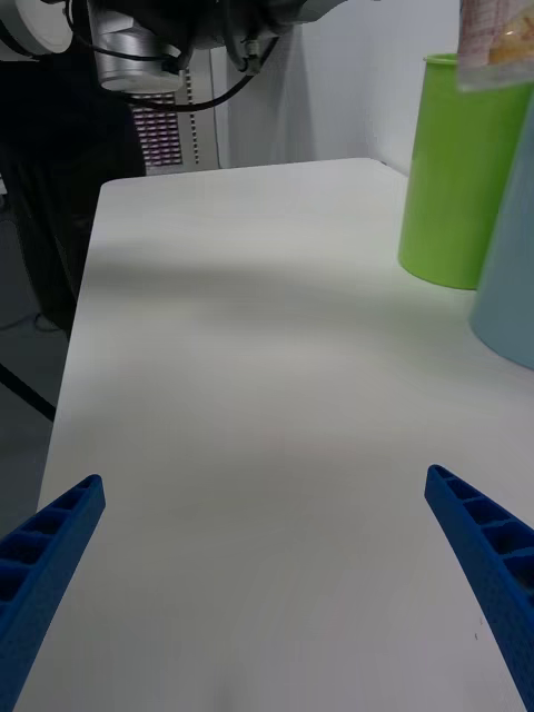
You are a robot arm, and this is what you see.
For this image, determine the depth of pixel [418, 39]. [inches]

28.3 inches.

how far away is pixel [152, 639] from the camera in this shot
[inches]

8.4 inches.

Find the blue bin. Give the pixel, then the depth in inches. Answer "N/A" if you can't see it.

[511, 267], 14.1 inches

At which pixel can you see a green bin, and how far away, in inches? Answer "N/A" if you can't see it.

[456, 168], 17.5 inches

